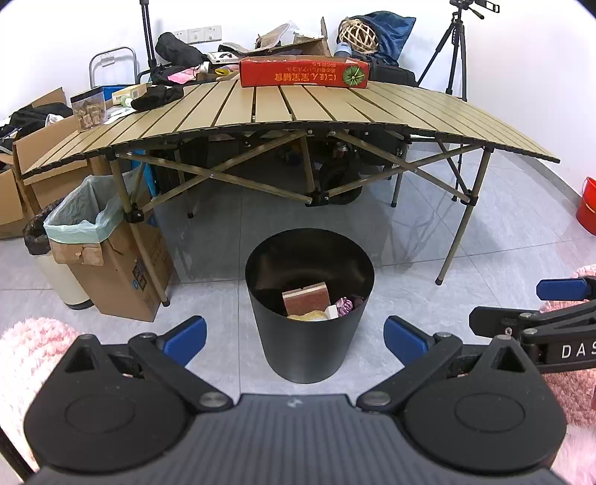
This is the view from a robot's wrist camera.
> What's the camera's distance to the surface at [117, 334]? Use centimetres. Roughly is fine.
Roughly 64 cm.
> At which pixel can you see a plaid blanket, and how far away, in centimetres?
No plaid blanket in view, so I can't say.
> Give a pixel on a pale green bag, and its distance along the optical axis in centimetres.
[88, 230], 45 cm
> Find the slatted table and give the pixel.
[283, 108]
> At which pixel can you see a black bin, and how far away, in centimetres?
[309, 295], 60 cm
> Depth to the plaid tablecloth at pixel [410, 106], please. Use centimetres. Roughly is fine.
I'd need a view that shows the plaid tablecloth, and this one doesn't.
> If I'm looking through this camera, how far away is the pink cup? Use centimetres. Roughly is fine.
I can't tell, because I don't see any pink cup.
